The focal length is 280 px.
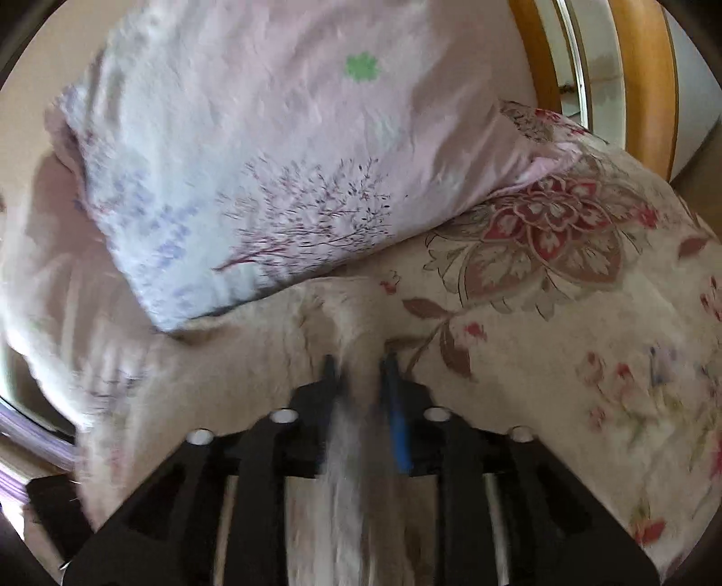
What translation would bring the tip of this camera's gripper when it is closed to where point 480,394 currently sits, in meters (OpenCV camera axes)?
(0.062, 0.017, 0.001)

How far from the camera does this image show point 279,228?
17.8 centimetres

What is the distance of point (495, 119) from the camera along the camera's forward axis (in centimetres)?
17.2

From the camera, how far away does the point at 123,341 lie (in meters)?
0.255

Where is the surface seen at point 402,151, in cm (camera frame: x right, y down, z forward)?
(2.6, -8.6, 15.4)

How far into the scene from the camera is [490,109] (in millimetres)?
167

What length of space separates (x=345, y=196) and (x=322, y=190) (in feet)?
0.048

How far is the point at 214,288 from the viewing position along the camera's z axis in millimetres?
207

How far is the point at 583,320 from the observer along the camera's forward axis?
0.395ft

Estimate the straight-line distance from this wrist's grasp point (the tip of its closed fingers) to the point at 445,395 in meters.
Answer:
0.050

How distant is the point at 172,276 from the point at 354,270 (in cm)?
16.0

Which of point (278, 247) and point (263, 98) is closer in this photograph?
point (263, 98)

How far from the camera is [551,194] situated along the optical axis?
0.168 m

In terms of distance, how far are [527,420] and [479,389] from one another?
32 millimetres

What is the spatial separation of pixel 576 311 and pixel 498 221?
0.089 m

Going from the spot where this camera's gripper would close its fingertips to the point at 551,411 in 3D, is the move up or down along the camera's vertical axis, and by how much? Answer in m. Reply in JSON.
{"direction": "down", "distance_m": 0.023}

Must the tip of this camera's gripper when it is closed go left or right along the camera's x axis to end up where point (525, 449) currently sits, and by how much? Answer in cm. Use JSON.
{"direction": "right", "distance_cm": 4.5}

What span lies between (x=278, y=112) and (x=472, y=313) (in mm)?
172

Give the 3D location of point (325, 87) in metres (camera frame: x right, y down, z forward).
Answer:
(-0.022, -0.124, 0.135)

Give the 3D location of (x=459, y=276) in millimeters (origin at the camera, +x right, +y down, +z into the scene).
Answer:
(66, -11, 178)

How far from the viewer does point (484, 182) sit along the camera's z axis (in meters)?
0.178

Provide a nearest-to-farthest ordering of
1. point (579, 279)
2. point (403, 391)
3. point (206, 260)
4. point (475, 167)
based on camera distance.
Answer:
point (403, 391)
point (579, 279)
point (475, 167)
point (206, 260)

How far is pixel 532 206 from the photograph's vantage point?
171 mm

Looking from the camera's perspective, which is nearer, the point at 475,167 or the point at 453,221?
the point at 475,167

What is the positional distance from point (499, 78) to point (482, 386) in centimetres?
40.7

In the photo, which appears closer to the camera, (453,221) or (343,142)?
(343,142)

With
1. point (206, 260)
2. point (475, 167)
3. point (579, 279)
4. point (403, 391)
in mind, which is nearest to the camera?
point (403, 391)
